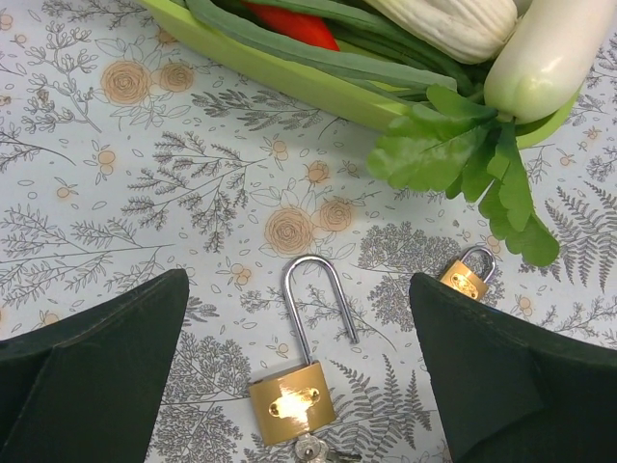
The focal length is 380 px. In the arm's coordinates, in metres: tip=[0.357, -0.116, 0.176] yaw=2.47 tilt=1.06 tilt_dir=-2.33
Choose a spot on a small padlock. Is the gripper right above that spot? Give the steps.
Small padlock: pixel (459, 277)
Where the gripper would land: (270, 291)
Error right in the picture ~ 0.152 m
Error up in the picture ~ 0.012 m
Picture right, in the arm's axes = (cos(yaw), sin(yaw)) = (cos(2.47), sin(2.47)) = (-0.783, 0.622)
Picture up, in the arm's axes = (-sin(yaw), cos(yaw)) = (-0.622, -0.783)
Move = error right * picture right + error up * picture up = 0.152 * (-0.783, 0.622) + 0.012 * (-0.622, -0.783) = (-0.126, 0.085) m
New position = tip + move = (0.357, -0.116) + (-0.126, 0.085) = (0.231, -0.031) m
Distance to move = sqrt((-0.126)**2 + 0.085**2) = 0.152 m
Lined up (within 0.02 m)? 0.152 >= 0.02, so no
